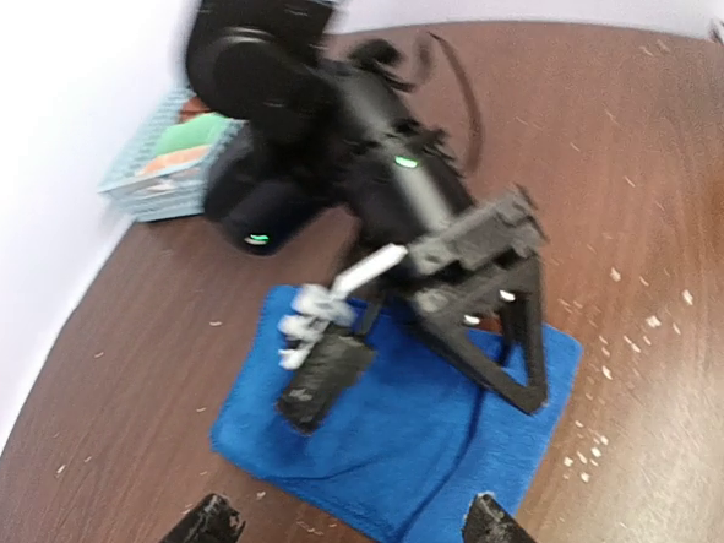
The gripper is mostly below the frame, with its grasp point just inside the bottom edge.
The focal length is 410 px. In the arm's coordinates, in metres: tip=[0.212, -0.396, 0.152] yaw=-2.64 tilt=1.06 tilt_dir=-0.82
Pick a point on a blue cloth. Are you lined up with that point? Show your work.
Blue cloth: at (414, 440)
Going straight down, the gripper lands at: (434, 528)
Offset right in the picture ≈ -0.012 m
Offset up in the picture ≈ 0.051 m
Picture right, in the arm's axes = (cos(yaw), sin(yaw)) = (cos(-2.64), sin(-2.64)) = (-0.877, -0.481)
Picture up, in the arm's axes = (-sin(yaw), cos(yaw)) = (0.481, -0.877)
Move = offset right × picture right + offset up × picture up = -0.012 × (-0.877, -0.481) + 0.051 × (0.481, -0.877) = (0.035, -0.039) m
New position = tip + move = (0.212, -0.396) + (0.035, -0.039) = (0.247, -0.435) m
Length of the move = √(0.035² + (-0.039)²) = 0.052 m
Lined up (within 0.02 m)? 0.052 ≥ 0.02, so no
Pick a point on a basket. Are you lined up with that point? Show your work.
Basket: at (167, 194)
Going straight down, the gripper lands at: (434, 528)
Offset right in the picture ≈ -0.253 m
Offset up in the picture ≈ 0.323 m
Picture right, in the arm's axes = (cos(yaw), sin(yaw)) = (cos(-2.64), sin(-2.64)) = (-0.877, -0.481)
Picture up, in the arm's axes = (-sin(yaw), cos(yaw)) = (0.481, -0.877)
Move = offset right × picture right + offset up × picture up = -0.253 × (-0.877, -0.481) + 0.323 × (0.481, -0.877) = (0.377, -0.162) m
New position = tip + move = (0.212, -0.396) + (0.377, -0.162) = (0.589, -0.558) m
Length of the move = √(0.377² + (-0.162)²) = 0.410 m
Lined up (within 0.02 m)? 0.410 ≥ 0.02, so no
